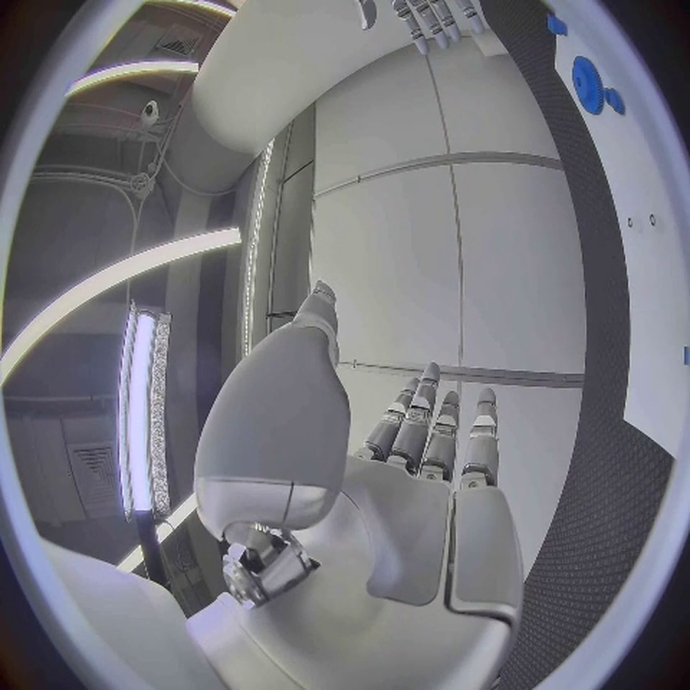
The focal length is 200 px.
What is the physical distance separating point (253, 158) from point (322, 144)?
0.664 meters

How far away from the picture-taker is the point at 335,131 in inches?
40.70

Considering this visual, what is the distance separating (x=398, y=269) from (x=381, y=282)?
101 mm

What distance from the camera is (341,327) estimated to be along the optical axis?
1.070 metres

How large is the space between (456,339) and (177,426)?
2.211m

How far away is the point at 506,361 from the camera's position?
654mm

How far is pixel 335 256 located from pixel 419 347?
2.027 ft

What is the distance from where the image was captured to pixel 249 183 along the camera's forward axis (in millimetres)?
1487

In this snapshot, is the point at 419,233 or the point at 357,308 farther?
the point at 357,308

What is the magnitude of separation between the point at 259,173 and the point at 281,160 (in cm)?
67.1

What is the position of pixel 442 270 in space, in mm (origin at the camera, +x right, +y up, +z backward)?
(417, 272, -782)

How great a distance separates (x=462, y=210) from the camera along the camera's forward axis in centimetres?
70.4

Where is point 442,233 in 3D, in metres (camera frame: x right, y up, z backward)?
(0.425, 0.412, -0.766)

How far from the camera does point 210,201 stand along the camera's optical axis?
60.69 inches

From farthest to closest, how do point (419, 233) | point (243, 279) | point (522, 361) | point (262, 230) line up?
1. point (262, 230)
2. point (243, 279)
3. point (419, 233)
4. point (522, 361)

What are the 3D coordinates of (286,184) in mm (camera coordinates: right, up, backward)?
(-680, 1462, -1844)

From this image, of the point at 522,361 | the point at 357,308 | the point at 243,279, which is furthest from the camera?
the point at 243,279

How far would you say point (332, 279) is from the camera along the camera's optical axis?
110.0 cm

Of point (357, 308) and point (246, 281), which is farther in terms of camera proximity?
point (246, 281)

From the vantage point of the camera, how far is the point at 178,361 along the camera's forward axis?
138.3cm

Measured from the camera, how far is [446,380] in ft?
2.617

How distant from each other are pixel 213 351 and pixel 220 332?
0.160 m

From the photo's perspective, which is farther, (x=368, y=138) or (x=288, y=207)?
(x=288, y=207)
